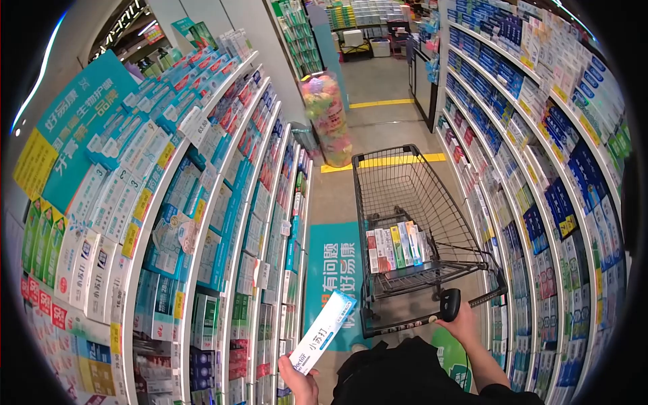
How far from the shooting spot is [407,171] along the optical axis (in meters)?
1.165

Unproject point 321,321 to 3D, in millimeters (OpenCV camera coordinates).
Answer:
(-2, 254, 400)

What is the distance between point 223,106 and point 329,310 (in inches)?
41.48

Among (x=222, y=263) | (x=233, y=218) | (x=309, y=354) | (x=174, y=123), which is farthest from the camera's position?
(x=233, y=218)

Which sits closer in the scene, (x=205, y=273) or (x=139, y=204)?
(x=139, y=204)

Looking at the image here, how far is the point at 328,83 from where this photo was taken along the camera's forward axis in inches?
53.83

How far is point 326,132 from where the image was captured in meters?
1.691

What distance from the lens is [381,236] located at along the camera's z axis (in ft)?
3.419

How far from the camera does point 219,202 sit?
0.789 m

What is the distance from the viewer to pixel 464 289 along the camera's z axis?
1.116m

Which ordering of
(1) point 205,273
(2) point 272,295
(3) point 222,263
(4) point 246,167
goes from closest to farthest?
(1) point 205,273, (3) point 222,263, (4) point 246,167, (2) point 272,295

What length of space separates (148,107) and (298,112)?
4.468ft

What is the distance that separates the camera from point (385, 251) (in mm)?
1042

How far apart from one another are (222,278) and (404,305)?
1.220 meters

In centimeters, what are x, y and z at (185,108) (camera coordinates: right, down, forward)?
(-50.7, -35.4, 58.4)

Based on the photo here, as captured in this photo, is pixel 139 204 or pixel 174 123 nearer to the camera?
pixel 139 204

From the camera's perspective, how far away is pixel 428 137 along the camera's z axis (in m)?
2.048

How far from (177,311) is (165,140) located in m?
0.547

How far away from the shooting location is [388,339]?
117.1cm

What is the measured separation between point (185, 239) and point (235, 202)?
0.365 meters

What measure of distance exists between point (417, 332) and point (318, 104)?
1.786m

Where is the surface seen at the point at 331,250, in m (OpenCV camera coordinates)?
(0.071, 0.377, 1.653)

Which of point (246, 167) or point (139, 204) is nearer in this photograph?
point (139, 204)
